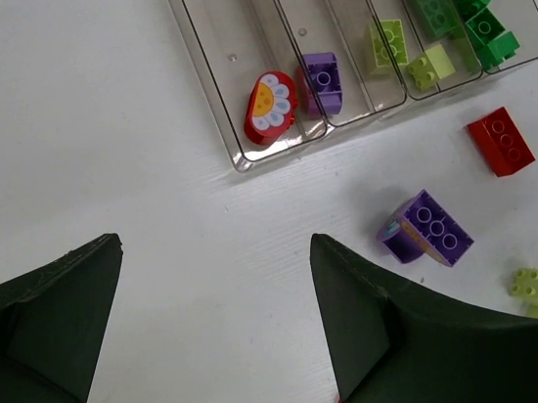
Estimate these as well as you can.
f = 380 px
Judging from the image, how far is the yellow-green brick at 393,27 from the purple block at 422,226? (Unit: cm)
20.3
Let me know whether the purple block at 422,226 exceeds 10 cm in width.
No.
distance camera the purple block at 422,226
(Unit: cm)
33.4
